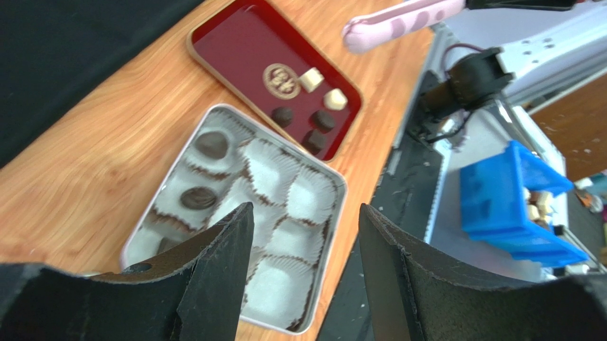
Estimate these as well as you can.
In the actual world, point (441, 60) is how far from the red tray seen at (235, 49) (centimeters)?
They're about 51.3 cm apart.
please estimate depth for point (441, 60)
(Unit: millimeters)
708 mm or so.
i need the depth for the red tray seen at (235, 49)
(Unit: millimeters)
About 411 mm.
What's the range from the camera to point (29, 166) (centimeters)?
About 26.3 cm from the camera.
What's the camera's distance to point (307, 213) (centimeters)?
Depth: 36.4 cm.
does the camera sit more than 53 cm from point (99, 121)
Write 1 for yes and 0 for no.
0
